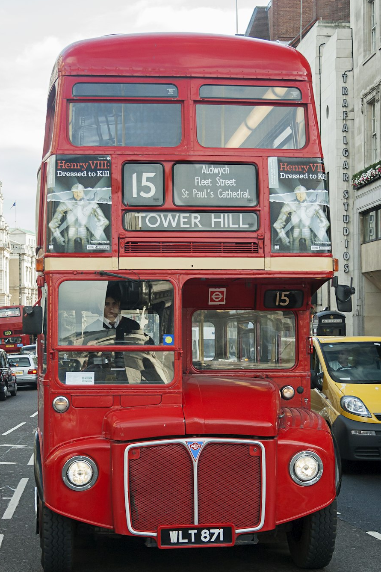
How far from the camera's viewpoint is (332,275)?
6.83 m

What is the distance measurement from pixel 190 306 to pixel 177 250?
0.98 m

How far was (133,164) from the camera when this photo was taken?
6.66 meters

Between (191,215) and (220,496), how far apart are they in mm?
2289

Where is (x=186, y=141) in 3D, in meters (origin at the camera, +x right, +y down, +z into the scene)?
(-0.03, -1.20, 6.74)

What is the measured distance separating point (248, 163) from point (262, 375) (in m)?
1.89

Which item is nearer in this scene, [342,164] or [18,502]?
[18,502]

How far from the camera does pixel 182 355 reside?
702 centimetres

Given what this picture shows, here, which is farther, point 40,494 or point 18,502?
point 18,502

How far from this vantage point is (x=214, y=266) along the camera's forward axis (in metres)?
6.57

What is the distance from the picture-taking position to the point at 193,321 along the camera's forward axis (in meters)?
7.40

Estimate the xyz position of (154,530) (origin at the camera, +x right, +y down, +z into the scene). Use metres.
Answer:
(-0.25, 1.69, 5.59)

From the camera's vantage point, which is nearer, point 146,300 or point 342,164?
point 146,300

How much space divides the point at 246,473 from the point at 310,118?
311 centimetres

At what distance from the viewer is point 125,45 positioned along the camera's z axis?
276 inches

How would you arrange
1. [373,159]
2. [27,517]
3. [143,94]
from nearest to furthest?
1. [143,94]
2. [27,517]
3. [373,159]

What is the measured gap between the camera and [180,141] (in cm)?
675

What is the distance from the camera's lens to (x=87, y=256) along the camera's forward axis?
6.43m

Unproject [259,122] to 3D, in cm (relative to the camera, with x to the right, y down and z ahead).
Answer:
(58, -138, 687)

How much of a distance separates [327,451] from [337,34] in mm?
38571

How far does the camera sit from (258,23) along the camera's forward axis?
65.6 meters

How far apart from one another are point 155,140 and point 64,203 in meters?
0.92

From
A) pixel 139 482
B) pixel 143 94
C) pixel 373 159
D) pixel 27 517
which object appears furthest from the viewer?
pixel 373 159
